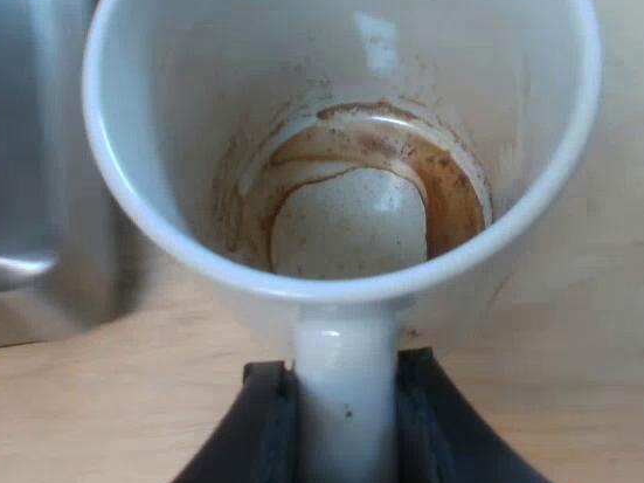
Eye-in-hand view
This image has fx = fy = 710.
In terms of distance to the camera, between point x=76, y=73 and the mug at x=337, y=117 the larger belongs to point x=76, y=73.
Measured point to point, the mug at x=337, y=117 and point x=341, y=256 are 38 millimetres apart.
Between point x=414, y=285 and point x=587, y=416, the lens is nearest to point x=414, y=285.
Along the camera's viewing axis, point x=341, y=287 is 103 millimetres out.
